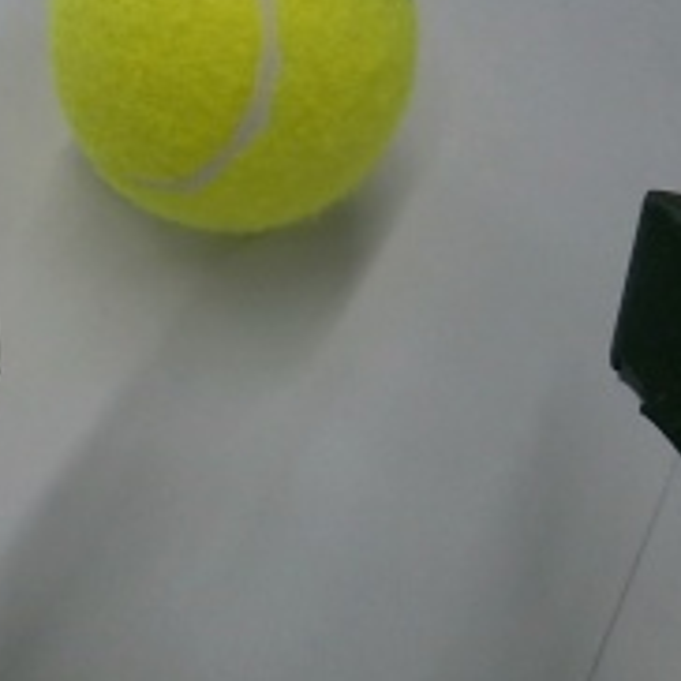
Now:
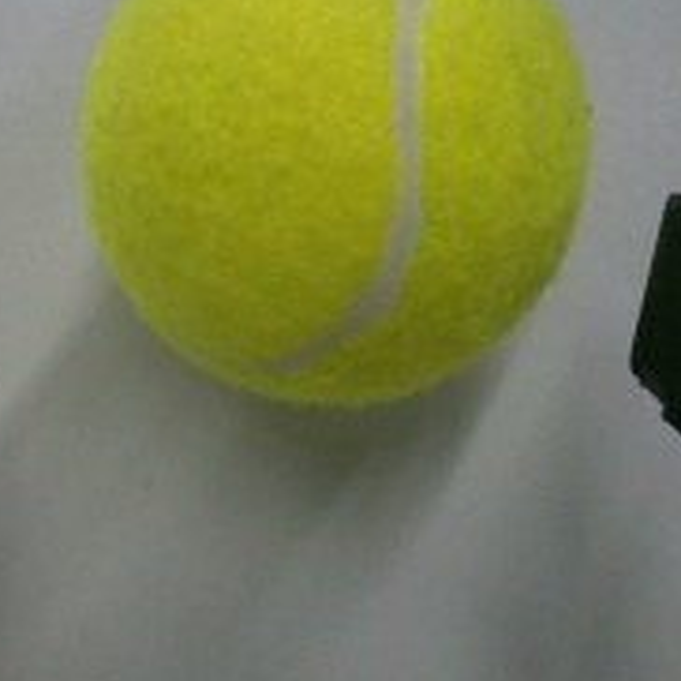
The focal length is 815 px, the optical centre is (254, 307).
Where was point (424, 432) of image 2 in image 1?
[321, 273]
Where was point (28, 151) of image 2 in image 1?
[10, 75]
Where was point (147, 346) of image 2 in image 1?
[105, 212]
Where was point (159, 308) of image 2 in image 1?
[106, 148]
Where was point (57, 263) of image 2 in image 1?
[34, 154]
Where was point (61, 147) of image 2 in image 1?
[36, 72]
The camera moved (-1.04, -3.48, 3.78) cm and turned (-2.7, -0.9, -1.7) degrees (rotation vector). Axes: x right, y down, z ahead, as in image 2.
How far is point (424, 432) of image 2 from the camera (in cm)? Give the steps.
In image 1: (321, 273)
Lens distortion: small
Without the rotation = (321, 273) rotated by (2.7, 0.9, 1.7) degrees = (336, 237)
Disparity in y = 237 - 432 = -195 px
Pixels from centre = 237 - 307 = -70 px
Depth = (focal length * move down - pixels from centre * move ahead) / disparity = (815 * (-3.48) - (-70) * 3.78) / (-195) = (-2836.2 - (-264.6)) / (-195) = -2571.6 / (-195) = 13.2 cm
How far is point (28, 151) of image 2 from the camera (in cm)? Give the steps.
In image 1: (10, 75)
Lens distortion: small
Without the rotation = (10, 75) rotated by (2.7, 0.9, 1.7) degrees = (28, 27)
Disparity in y = 27 - 151 = -124 px
Pixels from centre = 27 - 307 = -280 px
Depth = (focal length * move down - pixels from centre * move ahead) / disparity = (815 * (-3.48) - (-280) * 3.78) / (-124) = (-2836.2 - (-1058.4)) / (-124) = -1777.8 / (-124) = 14.3 cm
